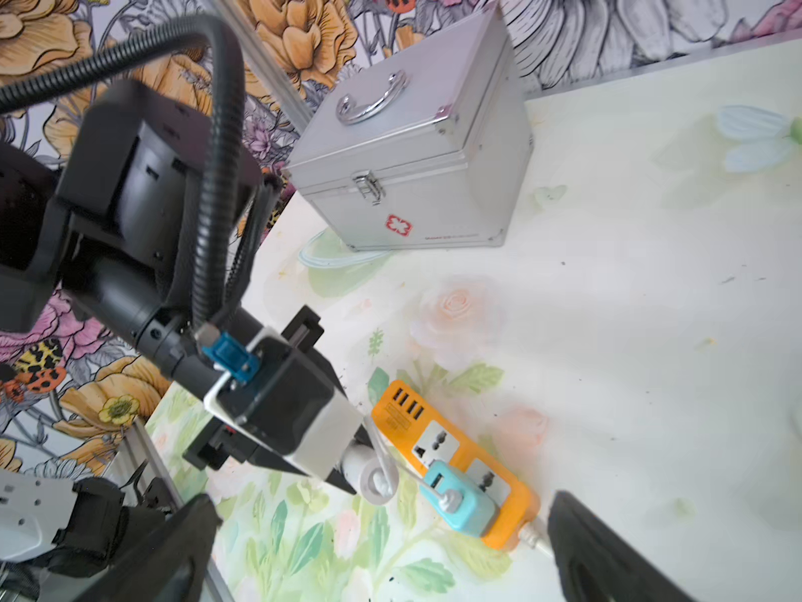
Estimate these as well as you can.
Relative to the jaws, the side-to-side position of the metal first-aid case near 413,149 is 3.0 centimeters to the right.
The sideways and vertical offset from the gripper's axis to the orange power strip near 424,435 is 3.6 centimeters to the right and 13.0 centimeters down.
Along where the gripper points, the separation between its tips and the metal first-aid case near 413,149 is 30.7 centimeters.
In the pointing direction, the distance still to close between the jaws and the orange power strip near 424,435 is 15.6 centimeters.
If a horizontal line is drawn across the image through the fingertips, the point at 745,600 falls below it.
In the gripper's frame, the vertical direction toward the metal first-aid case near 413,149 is up.
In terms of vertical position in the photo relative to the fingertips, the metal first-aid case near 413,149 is further up.
